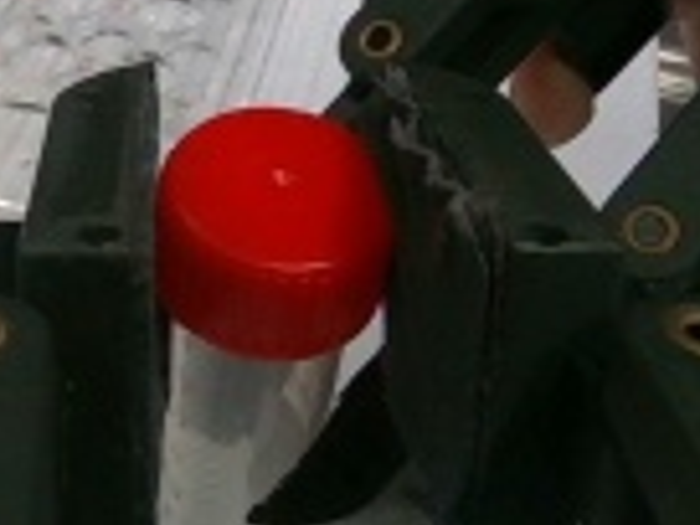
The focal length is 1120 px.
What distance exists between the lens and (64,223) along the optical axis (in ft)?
0.251

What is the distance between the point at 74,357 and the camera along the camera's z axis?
0.076 m

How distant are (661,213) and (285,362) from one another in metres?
0.039

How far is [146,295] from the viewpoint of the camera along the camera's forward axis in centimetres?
7.7

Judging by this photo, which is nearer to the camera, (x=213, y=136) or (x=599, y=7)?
(x=213, y=136)

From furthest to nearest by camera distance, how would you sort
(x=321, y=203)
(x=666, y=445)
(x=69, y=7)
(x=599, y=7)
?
(x=69, y=7), (x=599, y=7), (x=321, y=203), (x=666, y=445)

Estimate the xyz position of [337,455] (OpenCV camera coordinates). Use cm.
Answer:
(-0.2, 2.0, 12.0)

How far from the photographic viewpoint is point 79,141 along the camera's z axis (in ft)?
0.290

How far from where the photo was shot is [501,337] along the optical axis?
77 mm

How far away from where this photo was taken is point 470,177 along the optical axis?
8.3cm

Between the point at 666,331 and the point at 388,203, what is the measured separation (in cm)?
2.9

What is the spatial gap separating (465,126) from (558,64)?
0.070 m

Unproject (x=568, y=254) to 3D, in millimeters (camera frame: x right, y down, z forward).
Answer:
(14, -1, 75)

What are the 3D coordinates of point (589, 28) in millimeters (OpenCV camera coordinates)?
(32, -32, 155)

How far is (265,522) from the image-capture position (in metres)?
0.123

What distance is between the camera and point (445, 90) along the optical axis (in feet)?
0.319

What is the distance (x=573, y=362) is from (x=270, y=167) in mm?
34

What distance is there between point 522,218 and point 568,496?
0.021 meters

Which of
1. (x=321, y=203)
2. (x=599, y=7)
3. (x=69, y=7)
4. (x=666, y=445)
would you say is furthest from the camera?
(x=69, y=7)

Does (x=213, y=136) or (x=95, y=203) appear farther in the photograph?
(x=213, y=136)

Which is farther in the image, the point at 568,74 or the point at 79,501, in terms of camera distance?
the point at 568,74

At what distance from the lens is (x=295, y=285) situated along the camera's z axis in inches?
3.78
